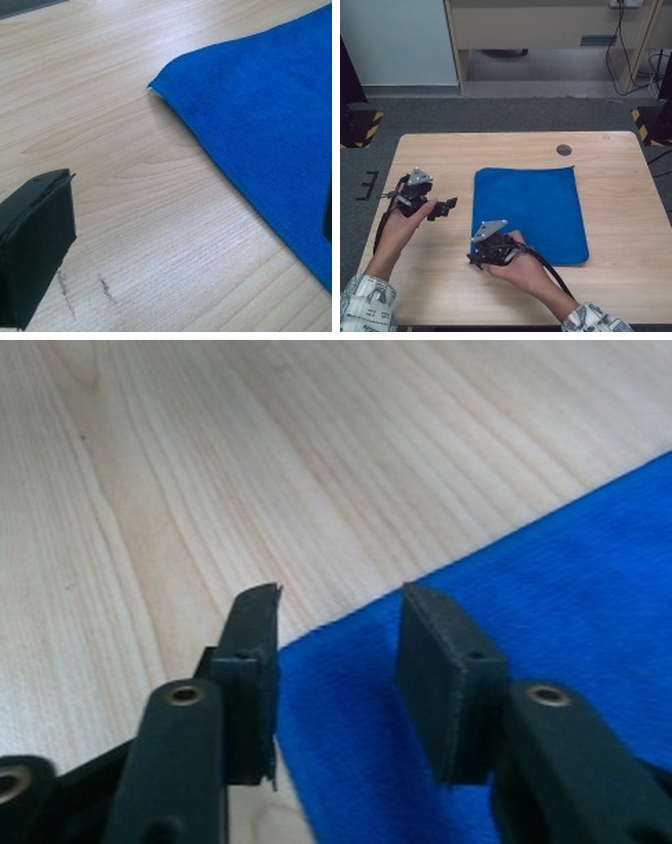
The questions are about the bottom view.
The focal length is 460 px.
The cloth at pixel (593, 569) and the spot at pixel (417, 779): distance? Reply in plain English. Looks like 3.2 in.
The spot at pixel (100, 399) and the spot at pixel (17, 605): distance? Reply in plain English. Looks like 3.6 in.
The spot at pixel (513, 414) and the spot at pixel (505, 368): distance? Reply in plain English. Looks like 1.0 in.
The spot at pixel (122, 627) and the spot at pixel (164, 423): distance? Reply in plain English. Looks like 3.3 in.
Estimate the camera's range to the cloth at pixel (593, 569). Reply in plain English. Close to 5.5 in.
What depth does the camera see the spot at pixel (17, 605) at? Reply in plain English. Roughly 5.2 in.
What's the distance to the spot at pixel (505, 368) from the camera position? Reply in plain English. I'd say 7.2 in.
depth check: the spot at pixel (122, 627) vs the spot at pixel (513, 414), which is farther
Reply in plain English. The spot at pixel (513, 414) is the more distant one.
